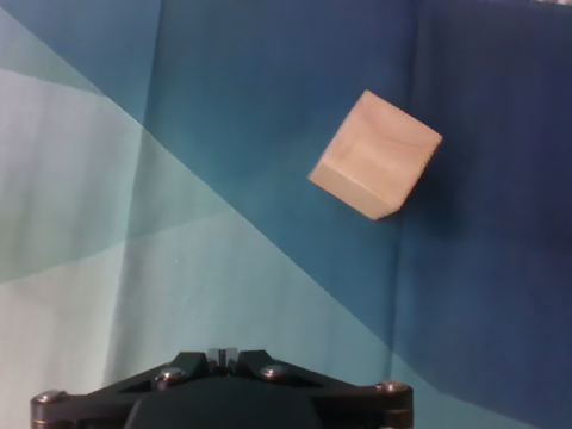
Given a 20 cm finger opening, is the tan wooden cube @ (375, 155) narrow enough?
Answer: yes
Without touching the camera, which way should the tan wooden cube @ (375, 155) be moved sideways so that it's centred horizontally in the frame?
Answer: left
